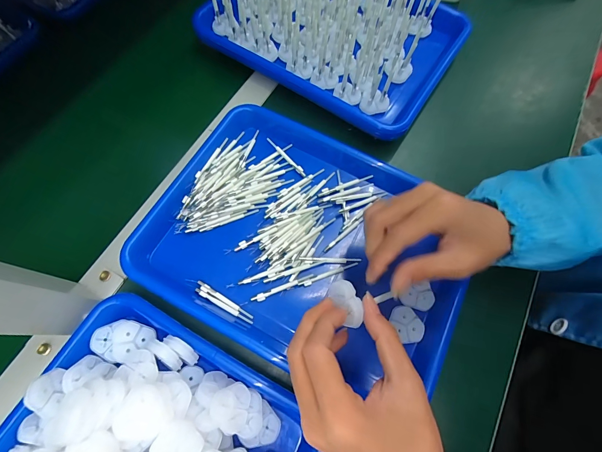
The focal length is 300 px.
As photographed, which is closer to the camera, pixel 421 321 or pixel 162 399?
pixel 162 399

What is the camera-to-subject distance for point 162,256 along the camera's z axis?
13.02 inches

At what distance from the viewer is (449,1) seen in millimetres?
516

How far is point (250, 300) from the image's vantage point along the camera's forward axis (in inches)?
12.43

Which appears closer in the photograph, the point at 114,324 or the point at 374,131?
the point at 114,324

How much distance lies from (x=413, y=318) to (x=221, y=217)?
0.233m

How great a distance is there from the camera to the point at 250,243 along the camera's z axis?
13.15 inches

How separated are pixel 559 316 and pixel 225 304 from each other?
1.211 feet

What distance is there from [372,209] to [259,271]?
0.457ft

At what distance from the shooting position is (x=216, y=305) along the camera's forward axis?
1.026 feet

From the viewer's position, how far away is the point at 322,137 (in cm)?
36.4

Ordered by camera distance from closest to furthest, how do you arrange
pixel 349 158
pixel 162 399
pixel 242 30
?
pixel 162 399 → pixel 349 158 → pixel 242 30

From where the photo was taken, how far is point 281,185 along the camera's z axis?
1.195 ft

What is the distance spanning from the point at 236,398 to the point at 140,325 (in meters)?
0.119

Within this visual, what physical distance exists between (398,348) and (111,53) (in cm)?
72.0

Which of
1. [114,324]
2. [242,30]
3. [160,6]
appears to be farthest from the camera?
[160,6]

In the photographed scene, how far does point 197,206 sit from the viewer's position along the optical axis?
33.4 centimetres

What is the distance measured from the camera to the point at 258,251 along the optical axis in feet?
1.079

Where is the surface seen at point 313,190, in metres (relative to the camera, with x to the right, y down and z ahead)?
(0.015, -0.043, 0.362)

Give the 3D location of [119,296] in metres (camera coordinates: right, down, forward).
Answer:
(-0.177, 0.068, 0.292)

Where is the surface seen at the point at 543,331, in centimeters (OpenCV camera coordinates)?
(28.0, 12.2, 34.8)

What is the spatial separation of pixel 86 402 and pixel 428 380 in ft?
0.959

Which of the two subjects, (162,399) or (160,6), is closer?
(162,399)
